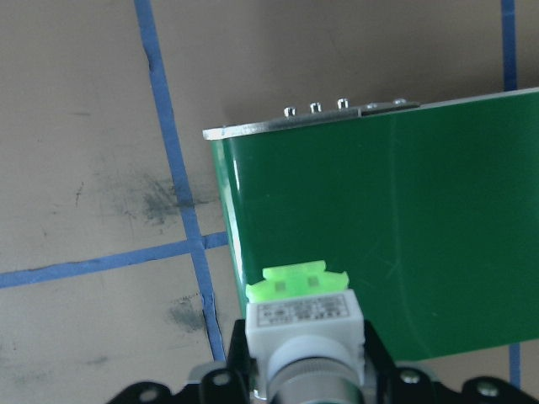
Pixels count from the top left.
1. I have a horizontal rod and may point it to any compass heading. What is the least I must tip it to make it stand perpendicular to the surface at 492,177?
89 deg.
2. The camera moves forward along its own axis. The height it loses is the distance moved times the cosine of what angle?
13 deg.
